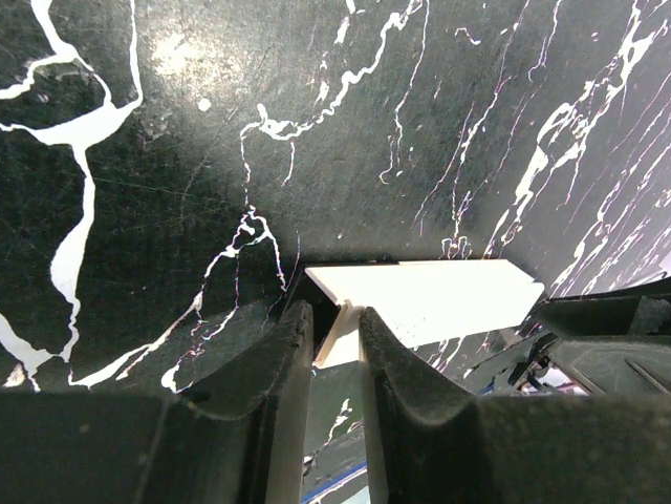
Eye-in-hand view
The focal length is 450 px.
point column 118, row 89 distance from lens (centimetres): 8.8
point column 564, row 139 vs point column 452, row 117 nearer camera: point column 452, row 117
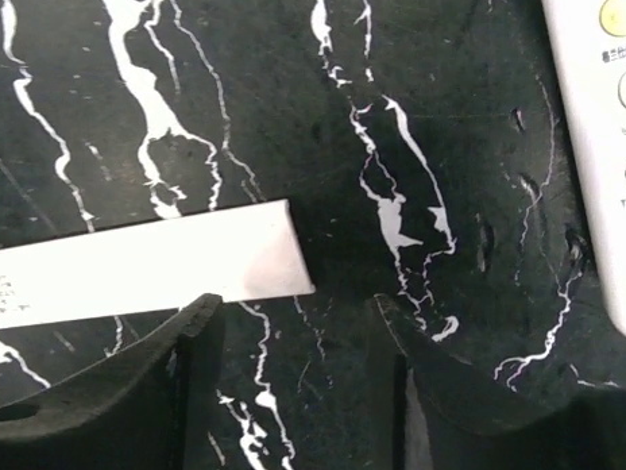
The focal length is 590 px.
point column 217, row 181 distance from lens (centimetres): 16.3
point column 93, row 184 vs point column 302, row 34 nearer camera: point column 302, row 34
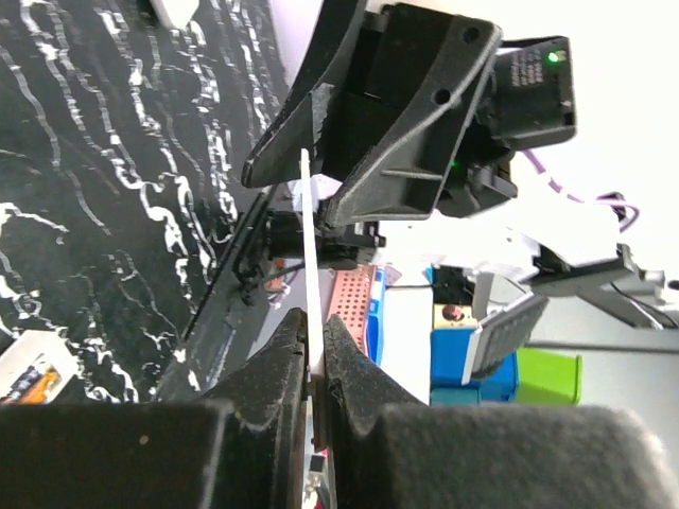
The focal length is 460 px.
point column 268, row 392 distance from lens (centimetres): 7.9
point column 350, row 53 vs point column 156, row 283 nearer camera: point column 350, row 53
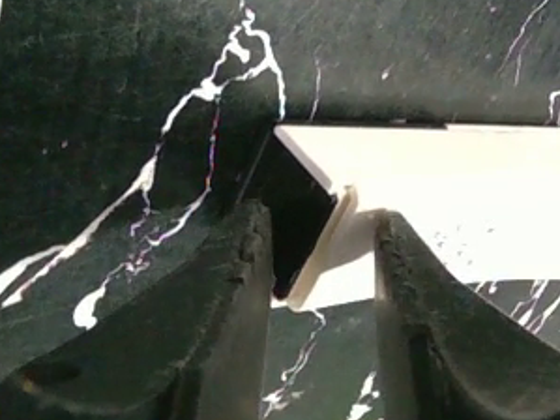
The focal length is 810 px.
point column 407, row 233 distance from lens (centimetres): 12.8
point column 231, row 51 vs point column 411, row 366 nearer camera: point column 411, row 366
